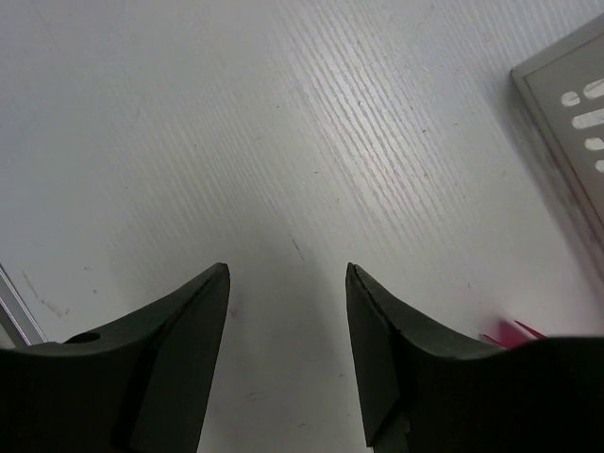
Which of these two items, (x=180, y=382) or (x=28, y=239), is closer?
(x=180, y=382)

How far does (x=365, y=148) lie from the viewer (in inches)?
7.91

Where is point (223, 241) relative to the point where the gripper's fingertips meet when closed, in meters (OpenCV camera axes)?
(-0.038, -0.012, 0.058)

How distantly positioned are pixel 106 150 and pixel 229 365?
0.462 feet

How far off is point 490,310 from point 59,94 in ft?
0.882

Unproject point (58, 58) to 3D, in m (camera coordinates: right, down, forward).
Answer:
(-0.134, -0.096, 0.201)

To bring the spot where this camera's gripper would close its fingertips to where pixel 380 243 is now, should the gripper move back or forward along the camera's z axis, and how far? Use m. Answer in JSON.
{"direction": "forward", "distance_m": 0.056}

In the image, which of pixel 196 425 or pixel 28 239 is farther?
pixel 28 239

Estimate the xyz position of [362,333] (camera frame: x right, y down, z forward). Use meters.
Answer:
(0.019, 0.032, 0.115)

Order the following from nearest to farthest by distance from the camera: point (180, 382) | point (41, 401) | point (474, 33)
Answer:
point (41, 401) → point (180, 382) → point (474, 33)

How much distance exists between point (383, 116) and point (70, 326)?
0.216 meters

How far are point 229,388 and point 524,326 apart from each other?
172 millimetres

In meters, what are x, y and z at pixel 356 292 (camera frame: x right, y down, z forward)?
(0.019, 0.021, 0.128)

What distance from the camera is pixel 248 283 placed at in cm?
21.0

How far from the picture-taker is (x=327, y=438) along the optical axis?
0.217 m

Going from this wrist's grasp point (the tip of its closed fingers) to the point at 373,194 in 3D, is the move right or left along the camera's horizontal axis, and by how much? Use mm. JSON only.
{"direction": "right", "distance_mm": 45}

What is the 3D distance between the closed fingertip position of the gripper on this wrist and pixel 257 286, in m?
0.065

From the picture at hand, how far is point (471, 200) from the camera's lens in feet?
0.662

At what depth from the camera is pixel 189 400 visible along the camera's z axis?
0.099 meters

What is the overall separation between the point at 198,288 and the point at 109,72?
0.154m

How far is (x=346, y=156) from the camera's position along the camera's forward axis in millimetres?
202

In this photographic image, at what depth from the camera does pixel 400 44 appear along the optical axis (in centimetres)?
19.5

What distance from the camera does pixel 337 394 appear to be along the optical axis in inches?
8.44

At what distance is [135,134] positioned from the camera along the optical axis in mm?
203

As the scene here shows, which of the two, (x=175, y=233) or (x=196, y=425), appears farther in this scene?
(x=175, y=233)

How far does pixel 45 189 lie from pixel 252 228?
120mm

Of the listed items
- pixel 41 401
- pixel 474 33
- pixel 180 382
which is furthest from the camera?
pixel 474 33
